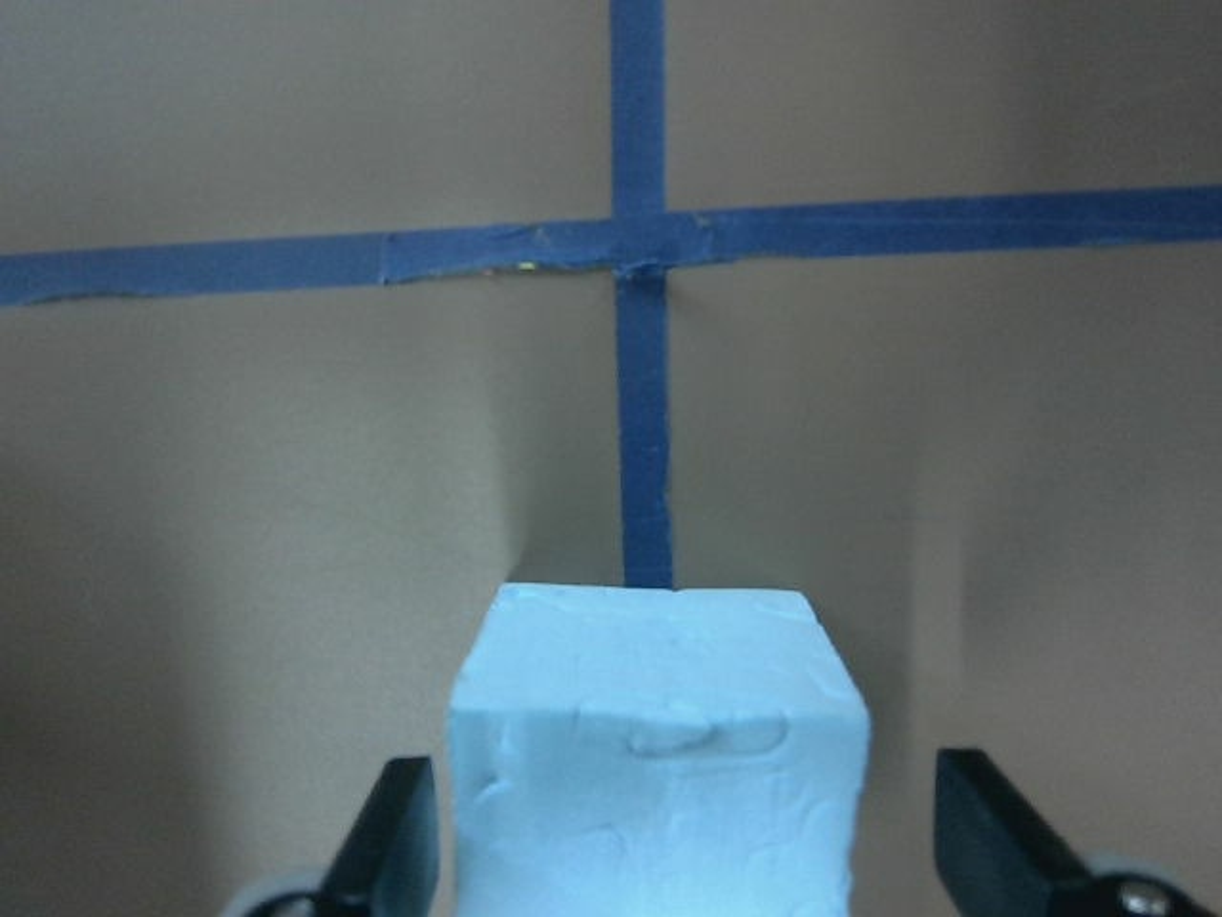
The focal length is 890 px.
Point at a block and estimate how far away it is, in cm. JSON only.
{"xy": [659, 744], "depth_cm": 12.2}
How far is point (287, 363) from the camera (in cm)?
17.8
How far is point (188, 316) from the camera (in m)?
0.178
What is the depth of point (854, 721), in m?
0.122
